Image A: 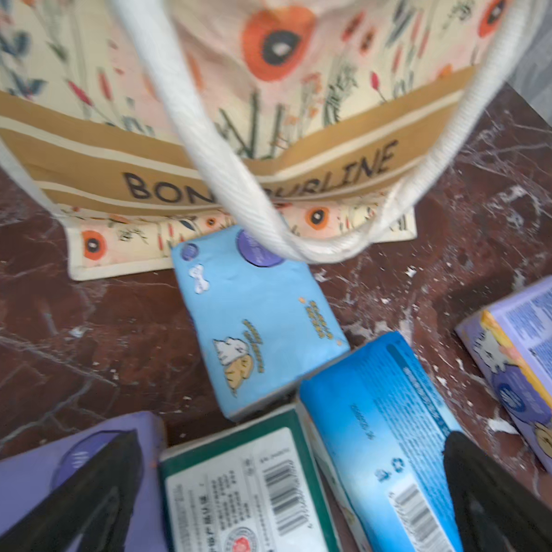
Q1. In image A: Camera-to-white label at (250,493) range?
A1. 0.180 m.

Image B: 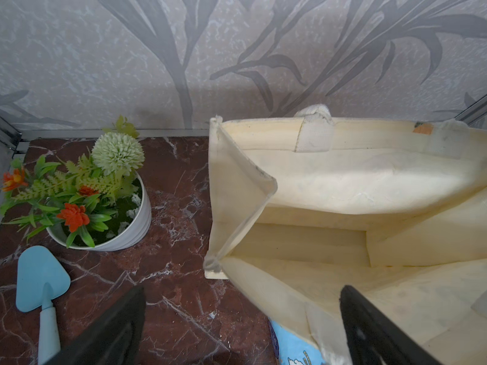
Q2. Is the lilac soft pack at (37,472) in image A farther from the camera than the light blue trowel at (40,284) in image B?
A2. No.

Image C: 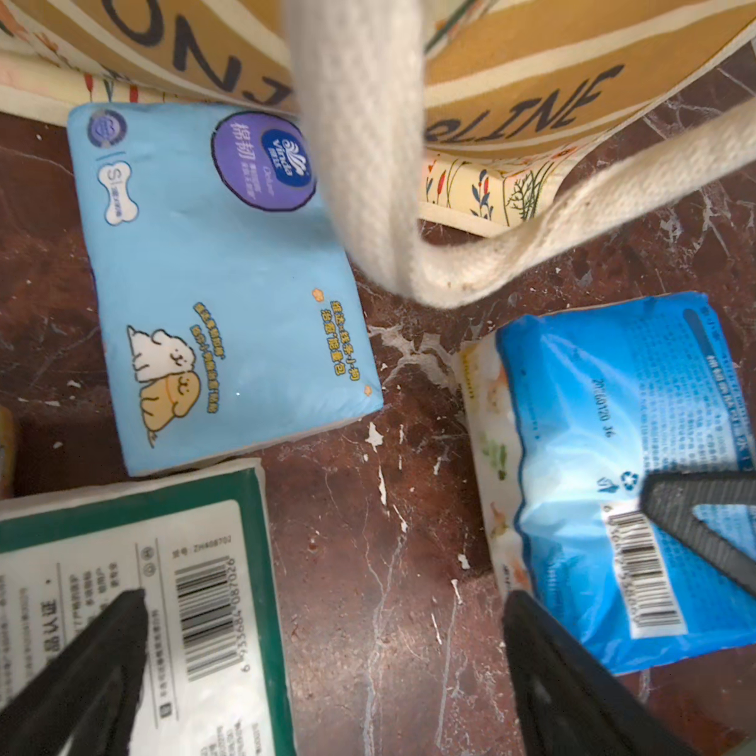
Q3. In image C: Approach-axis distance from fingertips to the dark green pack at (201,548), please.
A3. 0.040 m.

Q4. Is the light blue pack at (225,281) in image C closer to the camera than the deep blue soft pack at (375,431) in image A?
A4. Yes.

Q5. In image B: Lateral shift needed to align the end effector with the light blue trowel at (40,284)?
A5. Left: 0.330 m.

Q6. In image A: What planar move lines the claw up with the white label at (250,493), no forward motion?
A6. Left: 0.025 m; down: 0.100 m.

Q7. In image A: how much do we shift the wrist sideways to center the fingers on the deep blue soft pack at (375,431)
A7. Right: 0.051 m.

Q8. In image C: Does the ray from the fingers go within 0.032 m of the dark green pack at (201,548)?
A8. No.

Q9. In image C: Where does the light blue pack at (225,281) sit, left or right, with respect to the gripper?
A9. Left.

